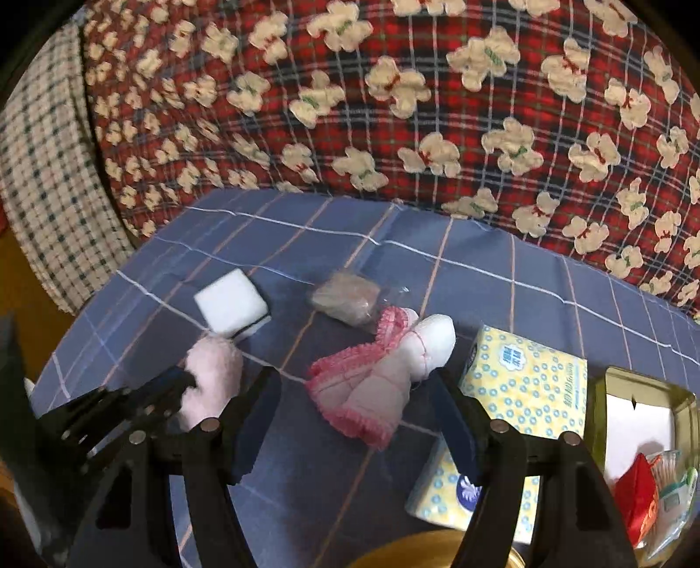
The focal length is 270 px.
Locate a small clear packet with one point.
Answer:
(344,297)

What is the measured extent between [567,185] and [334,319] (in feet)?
1.050

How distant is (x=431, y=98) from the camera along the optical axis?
221mm

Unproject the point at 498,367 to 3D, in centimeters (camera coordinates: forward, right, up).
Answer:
(14.2, 8.7, -4.0)

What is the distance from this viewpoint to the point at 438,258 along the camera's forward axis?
11.35 inches

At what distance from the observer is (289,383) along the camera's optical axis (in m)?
0.198

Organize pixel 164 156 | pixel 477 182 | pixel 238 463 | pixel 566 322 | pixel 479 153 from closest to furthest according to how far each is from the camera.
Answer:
pixel 238 463 < pixel 566 322 < pixel 479 153 < pixel 477 182 < pixel 164 156

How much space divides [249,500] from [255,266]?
0.774 feet

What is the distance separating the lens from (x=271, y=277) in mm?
276

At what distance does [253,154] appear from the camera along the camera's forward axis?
377 millimetres

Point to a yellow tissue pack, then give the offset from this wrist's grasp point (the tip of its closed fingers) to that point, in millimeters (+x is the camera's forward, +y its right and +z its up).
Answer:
(521, 392), offset (-1, 97, -17)

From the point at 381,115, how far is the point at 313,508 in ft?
1.240

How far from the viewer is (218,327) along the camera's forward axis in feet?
0.686

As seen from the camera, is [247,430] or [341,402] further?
[341,402]

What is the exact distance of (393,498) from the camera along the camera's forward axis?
0.139 meters

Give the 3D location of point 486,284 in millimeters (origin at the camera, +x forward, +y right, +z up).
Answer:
(261, 142, 17)

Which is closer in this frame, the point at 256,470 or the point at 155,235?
the point at 256,470

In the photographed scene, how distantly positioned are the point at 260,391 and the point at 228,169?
49.2 cm

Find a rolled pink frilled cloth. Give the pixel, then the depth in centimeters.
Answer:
(380, 384), 15.3 centimeters

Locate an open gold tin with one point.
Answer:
[613,384]

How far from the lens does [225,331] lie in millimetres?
209
